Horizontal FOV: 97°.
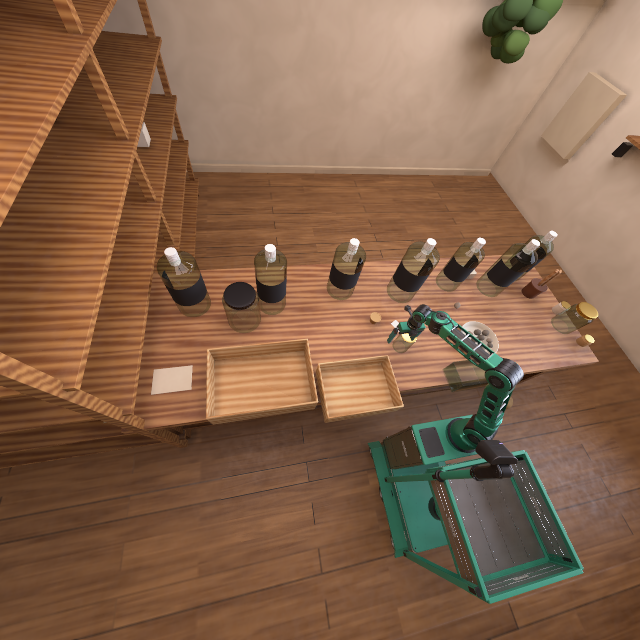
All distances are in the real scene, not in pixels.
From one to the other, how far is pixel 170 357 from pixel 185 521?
1.147 metres

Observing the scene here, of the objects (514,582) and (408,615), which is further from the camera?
(408,615)

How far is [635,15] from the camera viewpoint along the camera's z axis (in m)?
2.720

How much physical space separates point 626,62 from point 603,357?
2.971 metres

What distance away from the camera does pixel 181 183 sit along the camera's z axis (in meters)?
2.553

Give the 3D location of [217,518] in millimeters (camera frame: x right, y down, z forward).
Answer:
(-687, 1330, 1888)

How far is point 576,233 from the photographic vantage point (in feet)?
11.113

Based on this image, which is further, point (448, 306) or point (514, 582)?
point (448, 306)

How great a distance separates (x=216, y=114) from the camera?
10.535 feet

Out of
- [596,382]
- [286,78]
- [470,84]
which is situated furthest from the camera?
[470,84]

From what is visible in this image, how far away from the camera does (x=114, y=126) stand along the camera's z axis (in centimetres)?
146.0

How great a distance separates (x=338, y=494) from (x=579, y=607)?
1.752 meters

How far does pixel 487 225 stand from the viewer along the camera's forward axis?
12.566ft

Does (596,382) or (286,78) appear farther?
(286,78)

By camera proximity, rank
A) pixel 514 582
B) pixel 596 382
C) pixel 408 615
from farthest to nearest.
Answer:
pixel 596 382
pixel 408 615
pixel 514 582

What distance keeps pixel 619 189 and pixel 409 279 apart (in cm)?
304.1

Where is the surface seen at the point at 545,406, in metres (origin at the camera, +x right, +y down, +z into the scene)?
(2.082, 0.799, 2.601)

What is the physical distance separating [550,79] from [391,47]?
2183 millimetres

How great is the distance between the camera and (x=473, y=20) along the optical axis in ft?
9.465

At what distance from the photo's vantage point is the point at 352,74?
122.24 inches

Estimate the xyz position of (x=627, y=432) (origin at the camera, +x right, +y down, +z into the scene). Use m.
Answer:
(2.812, 1.029, 2.576)

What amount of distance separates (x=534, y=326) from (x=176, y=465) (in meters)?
2.767

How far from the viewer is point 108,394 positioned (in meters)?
1.244
